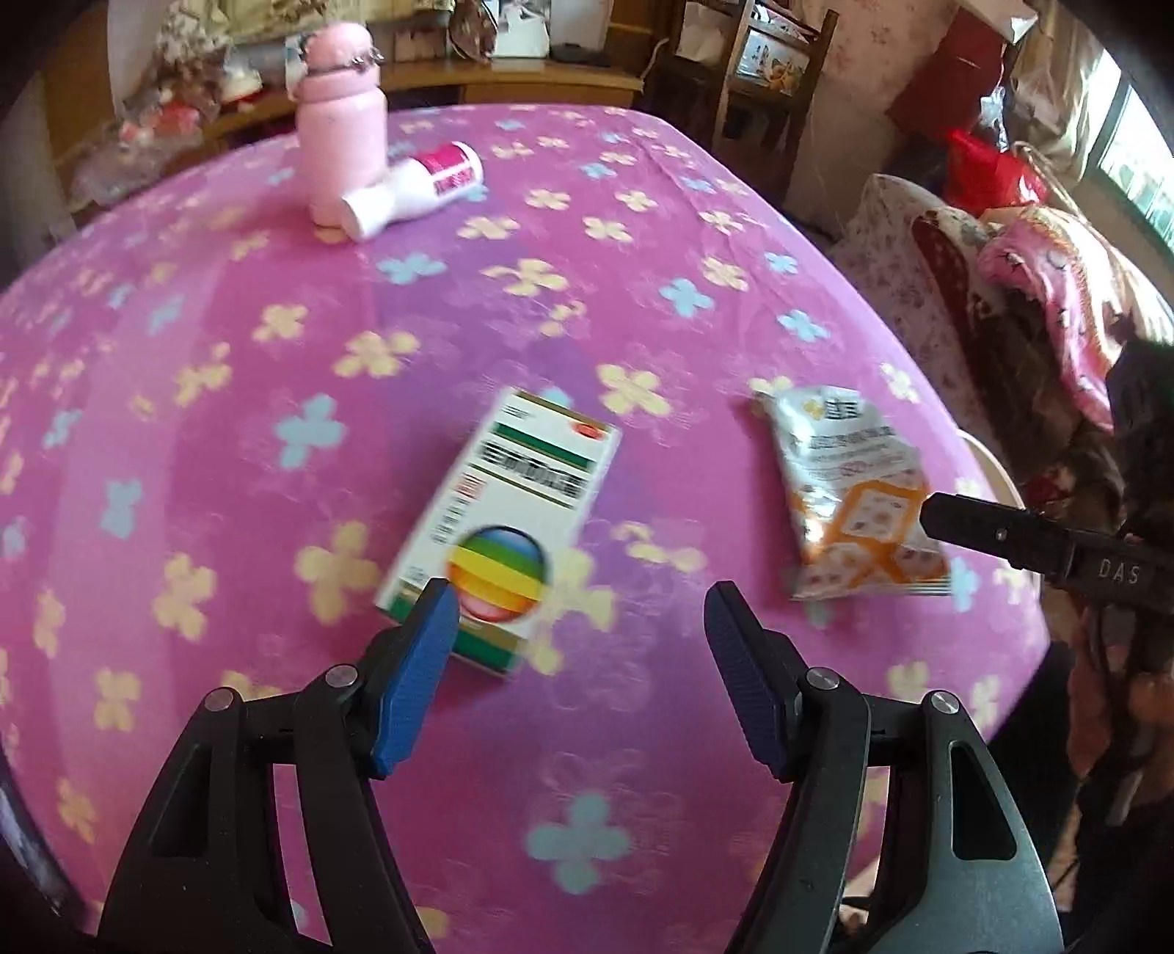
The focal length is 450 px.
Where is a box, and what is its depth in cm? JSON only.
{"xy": [515, 498], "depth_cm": 15.9}
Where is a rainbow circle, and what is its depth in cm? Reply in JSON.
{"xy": [495, 568], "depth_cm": 14.5}
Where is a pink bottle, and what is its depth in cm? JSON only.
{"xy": [340, 157], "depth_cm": 22.5}
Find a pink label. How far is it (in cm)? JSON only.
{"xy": [450, 166], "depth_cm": 26.5}
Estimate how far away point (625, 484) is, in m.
0.201
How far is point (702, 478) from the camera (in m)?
0.210
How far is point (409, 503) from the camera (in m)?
0.180
